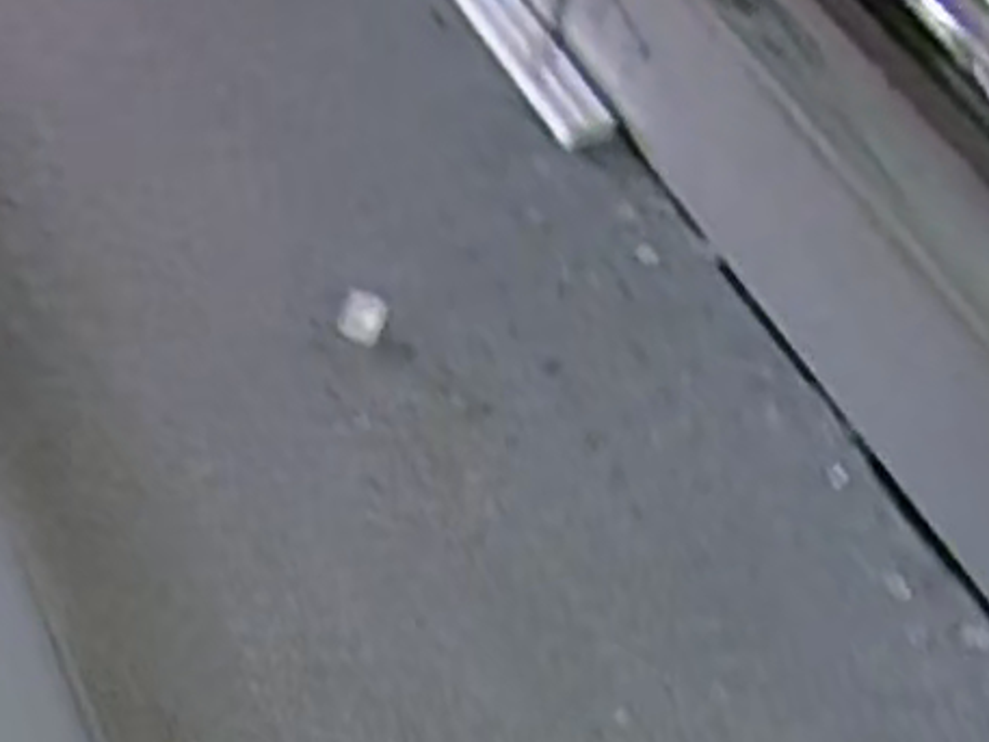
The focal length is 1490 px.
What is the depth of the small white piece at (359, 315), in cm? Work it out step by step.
Edge pixels: (372, 292), (354, 344)
Actual size: about 1.9 cm
Apparent size = sqrt((372 - 354)^2 + (344 - 292)^2) = 55 px
Depth = focal length * actual size / apparent size = 1490 * 1.9 / 55 = 51.5 cm
